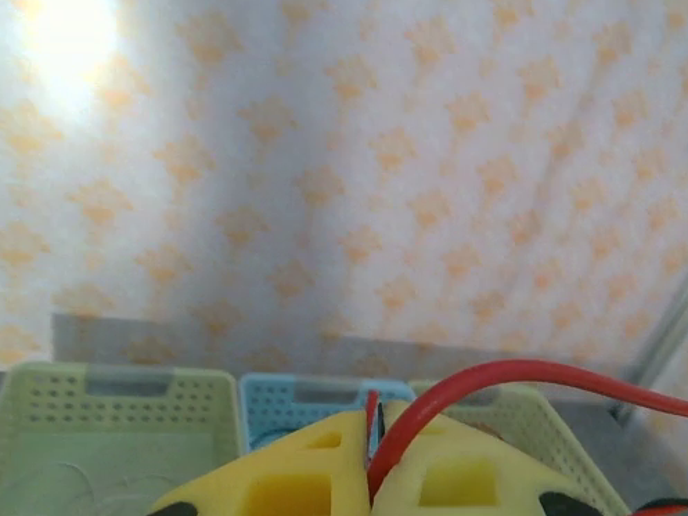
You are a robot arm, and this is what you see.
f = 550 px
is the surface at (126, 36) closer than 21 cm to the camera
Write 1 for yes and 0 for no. 0
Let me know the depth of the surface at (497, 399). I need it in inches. 28.7 in
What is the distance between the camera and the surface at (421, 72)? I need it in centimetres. 56.6 cm
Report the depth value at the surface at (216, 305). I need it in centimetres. 65.2 cm
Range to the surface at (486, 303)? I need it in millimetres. 756 mm
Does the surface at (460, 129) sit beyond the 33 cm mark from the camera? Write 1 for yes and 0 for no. 1
